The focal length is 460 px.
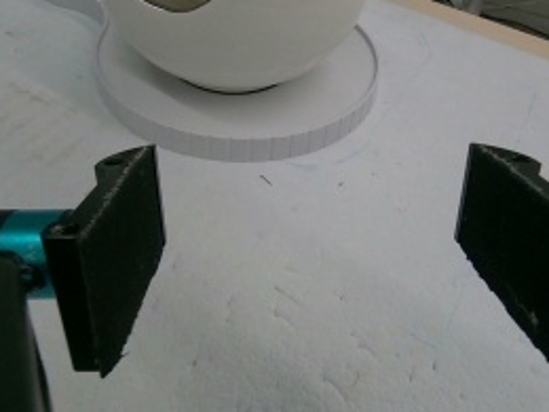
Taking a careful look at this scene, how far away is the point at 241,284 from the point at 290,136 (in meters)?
0.08

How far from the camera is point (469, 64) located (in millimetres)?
307

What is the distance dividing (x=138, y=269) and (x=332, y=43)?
0.527 ft

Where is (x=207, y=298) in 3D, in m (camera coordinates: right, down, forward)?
(-0.026, 0.036, 0.179)

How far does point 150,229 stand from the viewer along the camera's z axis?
105 millimetres

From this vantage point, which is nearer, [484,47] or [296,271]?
[296,271]

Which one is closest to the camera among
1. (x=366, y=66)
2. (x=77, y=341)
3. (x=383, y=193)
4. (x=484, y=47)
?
(x=77, y=341)

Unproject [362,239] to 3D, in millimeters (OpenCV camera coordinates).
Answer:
(39, 15, 204)

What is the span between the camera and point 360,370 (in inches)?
6.52

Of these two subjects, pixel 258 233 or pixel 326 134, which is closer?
pixel 258 233

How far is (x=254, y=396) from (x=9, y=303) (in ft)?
0.36

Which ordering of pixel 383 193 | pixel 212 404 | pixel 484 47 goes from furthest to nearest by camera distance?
pixel 484 47
pixel 383 193
pixel 212 404

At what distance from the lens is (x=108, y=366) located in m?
0.08

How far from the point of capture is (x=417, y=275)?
0.19m

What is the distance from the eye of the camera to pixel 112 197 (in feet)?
0.28

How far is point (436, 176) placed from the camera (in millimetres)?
234

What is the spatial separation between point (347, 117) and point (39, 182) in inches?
6.08

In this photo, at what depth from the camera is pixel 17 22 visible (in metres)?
0.30

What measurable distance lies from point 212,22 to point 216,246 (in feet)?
0.30

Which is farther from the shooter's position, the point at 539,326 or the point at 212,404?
the point at 212,404

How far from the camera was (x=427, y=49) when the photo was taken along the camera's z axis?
0.32m

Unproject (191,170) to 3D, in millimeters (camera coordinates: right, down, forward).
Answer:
(-40, -17, 223)

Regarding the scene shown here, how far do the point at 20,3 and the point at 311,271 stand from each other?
0.28 metres
